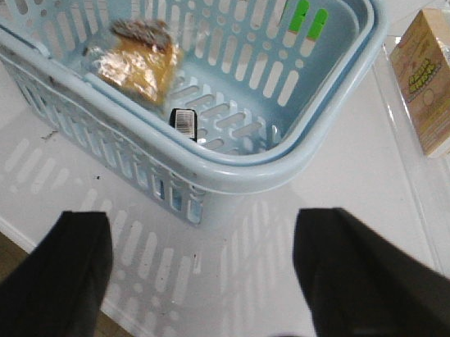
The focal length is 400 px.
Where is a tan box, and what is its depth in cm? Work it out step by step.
Location: (425, 57)
Opposite edges: (424, 9), (424, 152)
Size in pixels = 152 − 9 = 143 px
Real size ≈ 16.6 cm
Depth = focal length × real size ÷ size in pixels = 400 × 16.6 ÷ 143 = 46.4 cm
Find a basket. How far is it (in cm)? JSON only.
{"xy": [287, 25], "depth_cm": 38.0}
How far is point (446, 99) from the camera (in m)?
0.425
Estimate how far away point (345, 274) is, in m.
0.085
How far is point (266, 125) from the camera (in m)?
0.463
